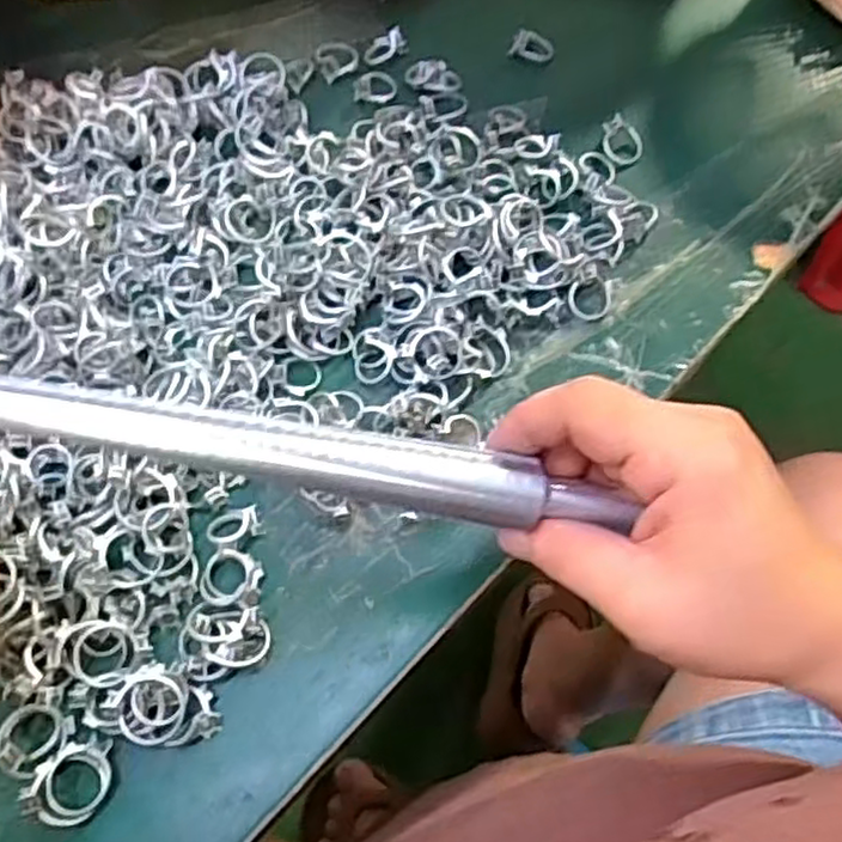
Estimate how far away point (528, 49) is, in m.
0.419
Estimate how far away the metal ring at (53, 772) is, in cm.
28.4
